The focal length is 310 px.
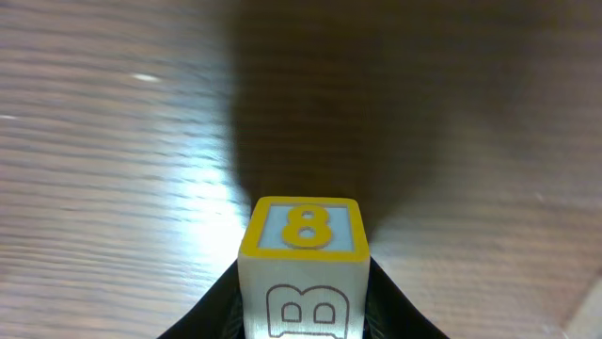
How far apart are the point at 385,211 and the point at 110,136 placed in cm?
8.5

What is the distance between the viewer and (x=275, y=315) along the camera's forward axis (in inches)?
2.95

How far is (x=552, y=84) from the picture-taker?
78 millimetres

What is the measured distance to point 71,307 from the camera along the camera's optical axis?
119 mm

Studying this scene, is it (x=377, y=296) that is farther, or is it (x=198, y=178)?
(x=198, y=178)

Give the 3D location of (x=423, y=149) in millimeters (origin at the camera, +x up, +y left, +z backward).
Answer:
(5, -36, -87)

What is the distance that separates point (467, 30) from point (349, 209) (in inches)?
2.15

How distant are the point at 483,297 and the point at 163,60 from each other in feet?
0.42

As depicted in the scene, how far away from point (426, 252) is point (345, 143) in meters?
0.05

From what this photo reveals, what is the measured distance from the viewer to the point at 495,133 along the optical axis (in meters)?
0.08

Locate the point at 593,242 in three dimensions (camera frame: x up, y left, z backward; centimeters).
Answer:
(-2.4, -9.5, -9.8)

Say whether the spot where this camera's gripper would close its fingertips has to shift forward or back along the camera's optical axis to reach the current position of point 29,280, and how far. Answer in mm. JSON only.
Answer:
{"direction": "forward", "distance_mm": 19}

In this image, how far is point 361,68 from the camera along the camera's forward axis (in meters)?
0.08

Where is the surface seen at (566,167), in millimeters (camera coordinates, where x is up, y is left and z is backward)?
(0, -77, -87)

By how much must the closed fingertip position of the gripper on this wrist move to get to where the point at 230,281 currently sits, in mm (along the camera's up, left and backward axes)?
(7, 16, 21)

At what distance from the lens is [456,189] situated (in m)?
0.09

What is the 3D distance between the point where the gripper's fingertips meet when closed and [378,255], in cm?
2.9

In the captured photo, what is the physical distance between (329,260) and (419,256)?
0.156 feet

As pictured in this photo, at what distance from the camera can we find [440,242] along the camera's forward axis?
0.10 metres

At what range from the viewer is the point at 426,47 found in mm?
76

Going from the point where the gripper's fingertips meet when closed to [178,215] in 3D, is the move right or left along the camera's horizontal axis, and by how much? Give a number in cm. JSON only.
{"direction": "left", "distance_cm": 3.9}

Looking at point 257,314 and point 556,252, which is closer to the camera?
point 257,314

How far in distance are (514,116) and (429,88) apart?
2.5 centimetres

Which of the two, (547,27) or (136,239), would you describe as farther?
(136,239)

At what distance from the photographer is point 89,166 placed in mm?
93
